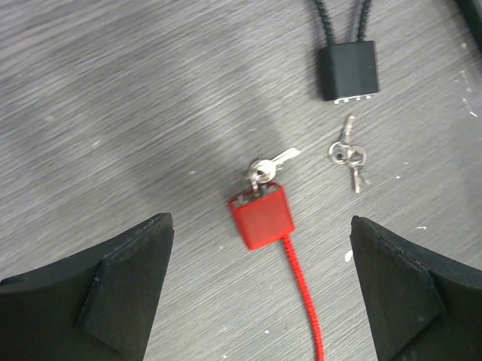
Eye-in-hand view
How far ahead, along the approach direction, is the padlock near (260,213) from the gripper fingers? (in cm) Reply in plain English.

In the pointing direction, the distance still to close between the jaws and the padlock near (260,213) is 2.8 centimeters.

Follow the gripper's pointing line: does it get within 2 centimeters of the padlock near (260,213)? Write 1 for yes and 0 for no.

0

